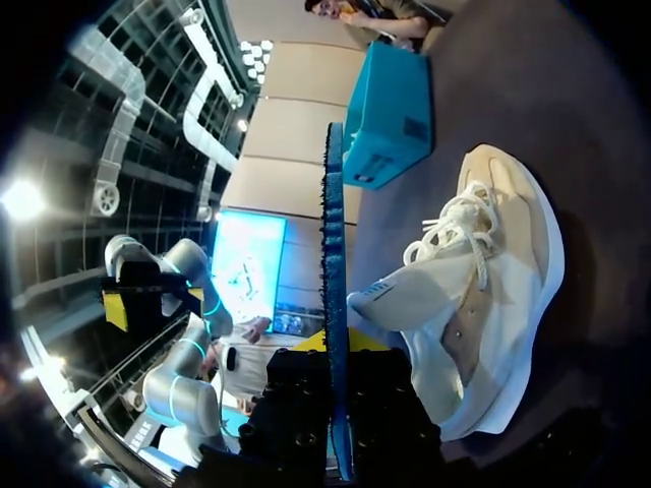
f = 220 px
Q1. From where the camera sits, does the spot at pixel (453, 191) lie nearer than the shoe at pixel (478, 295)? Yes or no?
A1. No.

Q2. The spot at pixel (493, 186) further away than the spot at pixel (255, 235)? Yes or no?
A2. No.

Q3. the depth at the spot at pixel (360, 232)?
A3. 84.9cm.

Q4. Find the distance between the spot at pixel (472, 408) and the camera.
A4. 9.4cm.

